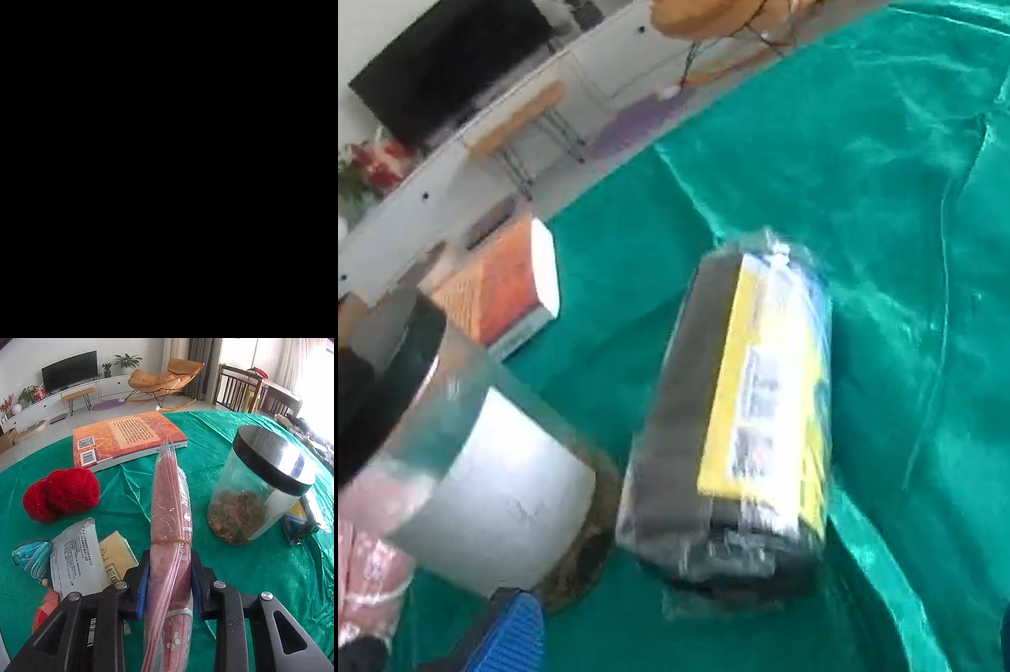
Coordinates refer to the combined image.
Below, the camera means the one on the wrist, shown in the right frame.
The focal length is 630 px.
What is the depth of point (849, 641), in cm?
16.8
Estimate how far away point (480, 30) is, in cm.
214.2
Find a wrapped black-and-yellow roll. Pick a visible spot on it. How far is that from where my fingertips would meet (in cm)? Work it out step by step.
Where the fingertips would meet: at (771, 596), depth ≈ 12.9 cm
Wrapped black-and-yellow roll: at (743, 442), depth ≈ 17.4 cm
Ahead = object depth − fingertip depth = 17.4 − 12.9 = 4.5 cm
Right of the fingertips ≈ -0.7 cm
Down from the fingertips ≈ -3.1 cm
Total distance = √(ahead² + right² + down²) = √(4.5² + (-0.7)² + (-3.1)²) = 5.5 cm
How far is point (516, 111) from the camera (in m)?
2.229
